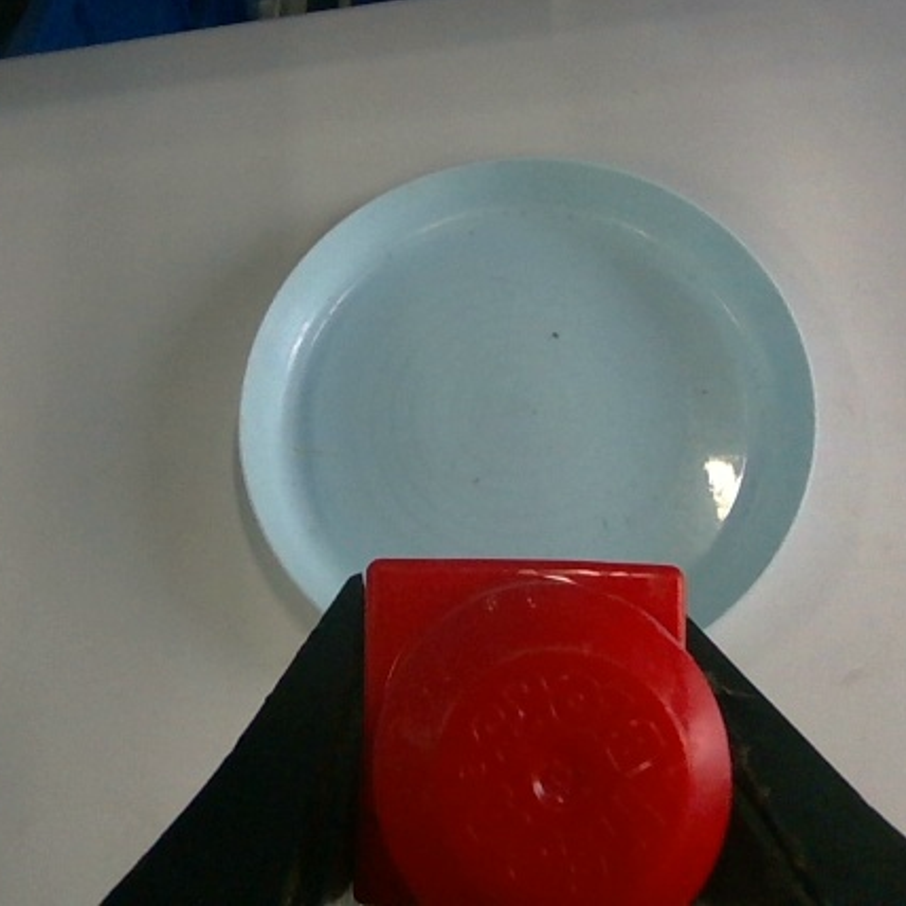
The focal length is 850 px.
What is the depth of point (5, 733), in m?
0.267
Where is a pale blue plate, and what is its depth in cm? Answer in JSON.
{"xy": [528, 360], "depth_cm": 29.5}
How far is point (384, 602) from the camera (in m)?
0.078
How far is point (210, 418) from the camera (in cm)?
30.3
